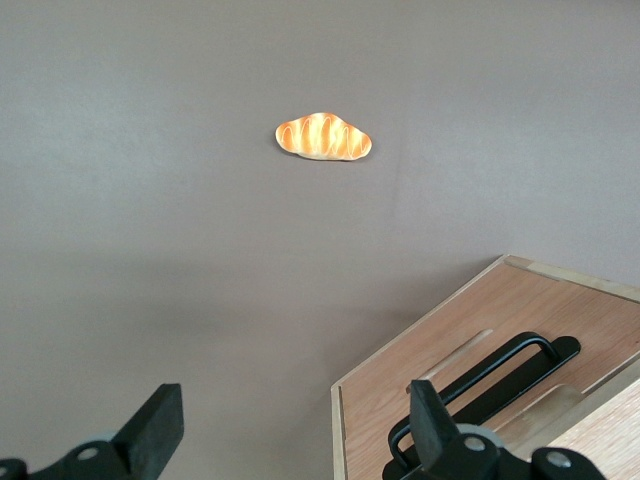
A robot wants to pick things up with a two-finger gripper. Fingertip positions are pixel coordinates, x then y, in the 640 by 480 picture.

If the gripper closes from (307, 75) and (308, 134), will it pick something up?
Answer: No

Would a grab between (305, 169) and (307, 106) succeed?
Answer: Yes

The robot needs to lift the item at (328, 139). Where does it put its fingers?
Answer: [[323, 109], [323, 167]]

